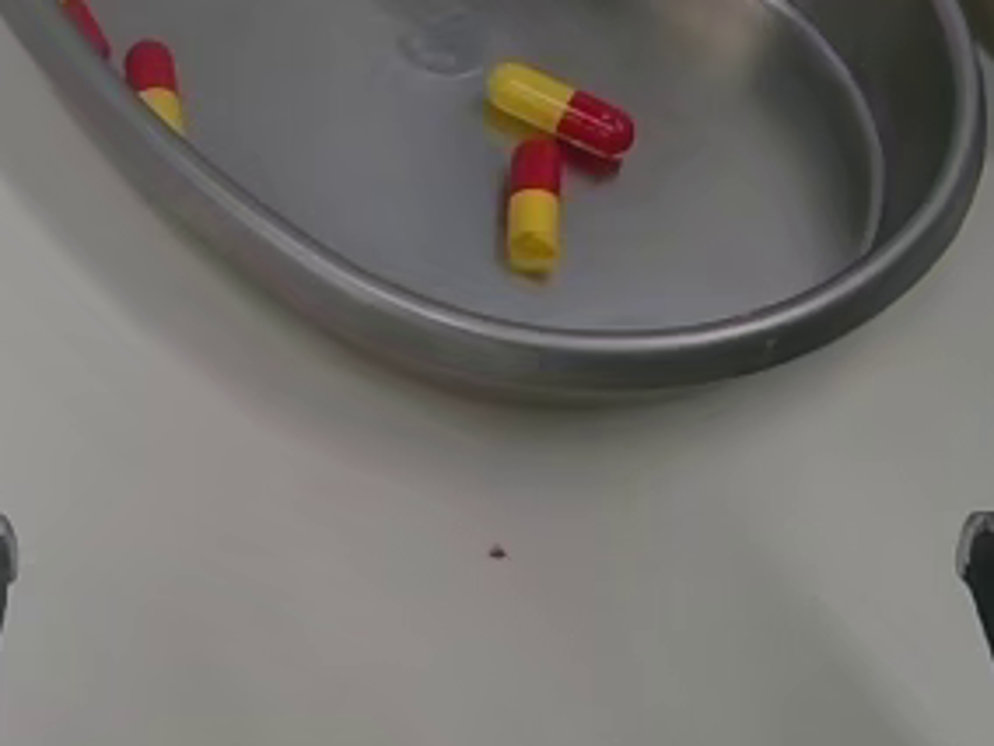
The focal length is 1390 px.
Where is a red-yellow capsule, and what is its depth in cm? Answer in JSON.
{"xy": [537, 162], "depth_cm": 19.8}
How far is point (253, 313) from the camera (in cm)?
18.5
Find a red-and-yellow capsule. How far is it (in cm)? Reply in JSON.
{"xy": [523, 92], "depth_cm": 20.2}
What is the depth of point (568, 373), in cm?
16.5
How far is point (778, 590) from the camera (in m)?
0.174
